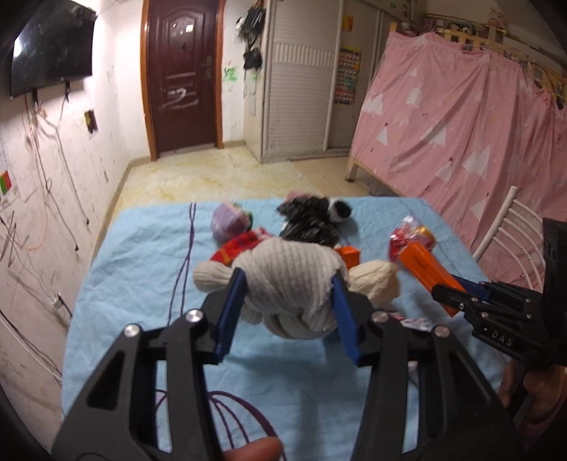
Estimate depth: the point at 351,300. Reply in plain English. The point at 351,300 sits 9 centimeters from the camera.
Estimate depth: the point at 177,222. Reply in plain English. The point at 177,222 sits 28 centimeters from the camera.
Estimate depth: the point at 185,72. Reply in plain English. The point at 185,72 sits 174 centimeters from the camera.
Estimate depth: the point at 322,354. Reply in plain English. The point at 322,354 sits 17 centimeters from the camera.
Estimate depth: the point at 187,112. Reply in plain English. The point at 187,112 sits 205 centimeters from the camera.
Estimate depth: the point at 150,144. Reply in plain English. The point at 150,144 sits 202 centimeters from the camera.
